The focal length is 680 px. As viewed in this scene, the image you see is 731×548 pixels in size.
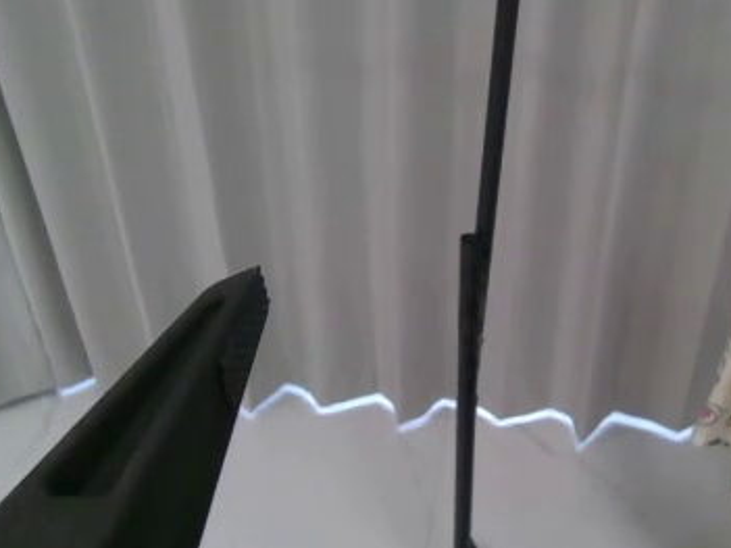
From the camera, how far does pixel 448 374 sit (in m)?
1.527

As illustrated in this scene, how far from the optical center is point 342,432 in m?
1.497

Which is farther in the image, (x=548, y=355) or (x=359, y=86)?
(x=548, y=355)

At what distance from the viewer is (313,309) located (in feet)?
4.864

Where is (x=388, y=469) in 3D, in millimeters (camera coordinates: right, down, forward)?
(54, 411, 1405)

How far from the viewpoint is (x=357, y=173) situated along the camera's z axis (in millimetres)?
1336

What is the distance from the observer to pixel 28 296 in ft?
5.091

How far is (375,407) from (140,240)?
0.614 metres

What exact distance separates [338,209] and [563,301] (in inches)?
20.07

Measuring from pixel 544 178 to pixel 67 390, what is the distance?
1172 millimetres

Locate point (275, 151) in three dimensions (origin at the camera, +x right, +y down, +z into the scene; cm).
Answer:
(-16.1, -23.2, 133.3)

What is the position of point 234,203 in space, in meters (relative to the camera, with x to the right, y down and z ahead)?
(-0.247, -0.137, 1.383)

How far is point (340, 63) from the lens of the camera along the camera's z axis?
1.233 meters

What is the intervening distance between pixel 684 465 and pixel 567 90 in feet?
2.727

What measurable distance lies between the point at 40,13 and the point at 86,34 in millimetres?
83

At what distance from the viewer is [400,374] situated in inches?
59.69

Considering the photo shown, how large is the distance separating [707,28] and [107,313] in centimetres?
131.0

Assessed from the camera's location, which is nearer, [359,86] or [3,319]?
[359,86]

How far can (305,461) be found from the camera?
143.4cm

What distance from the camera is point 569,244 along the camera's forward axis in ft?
4.406
